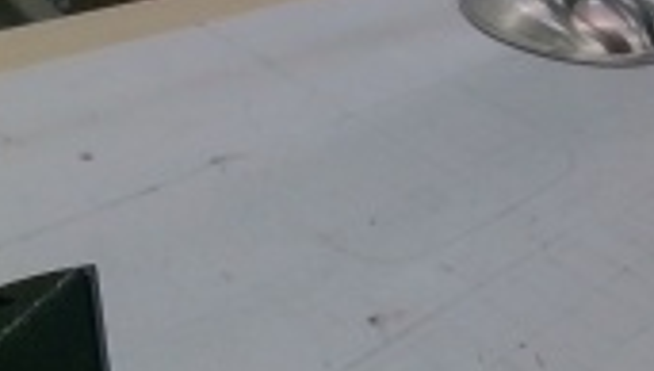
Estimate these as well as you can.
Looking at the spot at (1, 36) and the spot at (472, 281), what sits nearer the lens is the spot at (472, 281).
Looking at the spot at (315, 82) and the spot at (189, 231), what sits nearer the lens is the spot at (189, 231).
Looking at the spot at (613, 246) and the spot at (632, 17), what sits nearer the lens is the spot at (613, 246).
